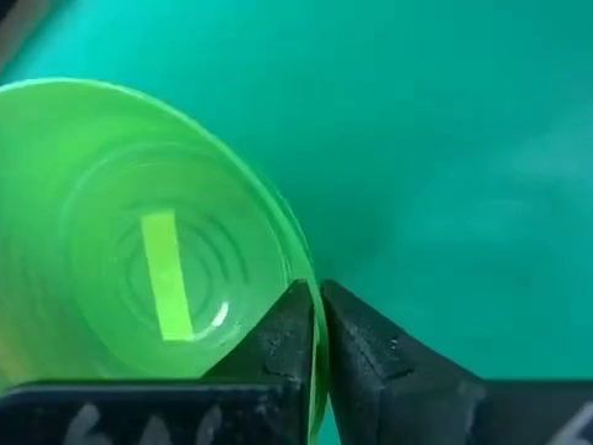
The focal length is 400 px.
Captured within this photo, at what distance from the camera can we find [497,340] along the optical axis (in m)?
0.15

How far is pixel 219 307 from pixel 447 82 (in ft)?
0.36

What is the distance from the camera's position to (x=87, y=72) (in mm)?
161

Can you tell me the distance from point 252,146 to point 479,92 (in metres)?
0.08

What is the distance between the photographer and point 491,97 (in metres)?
0.14

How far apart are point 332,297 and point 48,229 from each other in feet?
0.34

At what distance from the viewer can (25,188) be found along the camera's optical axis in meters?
0.13

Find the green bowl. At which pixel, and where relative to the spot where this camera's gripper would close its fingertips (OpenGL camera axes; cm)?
[92,241], offset (-7.8, 1.3, -2.9)

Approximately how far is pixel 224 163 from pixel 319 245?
0.05 meters

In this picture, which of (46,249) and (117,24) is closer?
(46,249)

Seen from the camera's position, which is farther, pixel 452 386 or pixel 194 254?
pixel 194 254

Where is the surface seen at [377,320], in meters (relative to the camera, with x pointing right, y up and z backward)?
(0.016, -0.019, -0.080)

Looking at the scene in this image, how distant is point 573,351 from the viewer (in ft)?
0.48

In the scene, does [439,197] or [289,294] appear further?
[439,197]

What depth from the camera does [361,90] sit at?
143 millimetres

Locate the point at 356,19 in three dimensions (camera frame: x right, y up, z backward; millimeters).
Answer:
(21, 70, -140)

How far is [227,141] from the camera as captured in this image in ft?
0.51

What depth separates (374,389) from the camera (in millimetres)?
61
